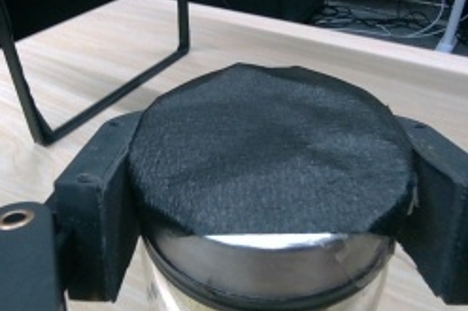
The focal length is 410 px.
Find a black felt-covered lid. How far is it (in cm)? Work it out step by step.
Position in the image: (272, 151)
Opposite edges: (131, 149), (410, 149)
Span in pixels = 410 - 131 = 279 px
True span ~ 4.5 cm
Distance = focal length * true span / span in pixels = 410 * 4.5 / 279 = 6.6 cm
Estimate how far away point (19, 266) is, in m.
0.05
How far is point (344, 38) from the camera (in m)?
0.49
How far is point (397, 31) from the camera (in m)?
2.07
